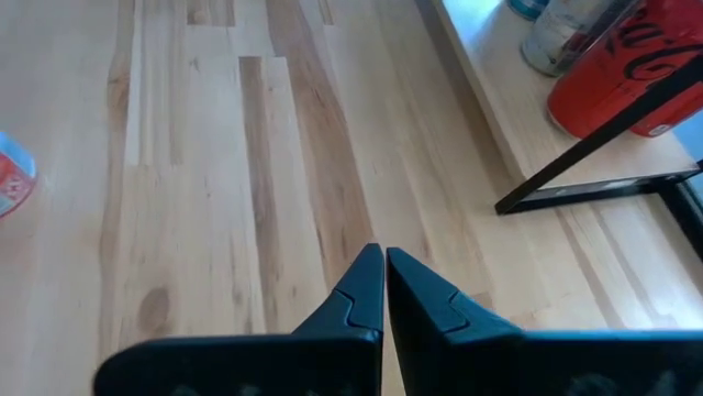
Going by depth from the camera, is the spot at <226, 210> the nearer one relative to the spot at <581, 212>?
Yes
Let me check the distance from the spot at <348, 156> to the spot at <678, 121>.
About 0.284 metres, straight-line.
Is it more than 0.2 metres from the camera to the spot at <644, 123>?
Yes
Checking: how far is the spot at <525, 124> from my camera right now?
About 0.306 metres.
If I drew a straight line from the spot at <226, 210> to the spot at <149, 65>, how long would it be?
Around 0.153 metres.
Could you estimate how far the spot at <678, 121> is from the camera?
Depth: 0.303 metres.
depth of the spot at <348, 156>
It's 0.306 metres away.
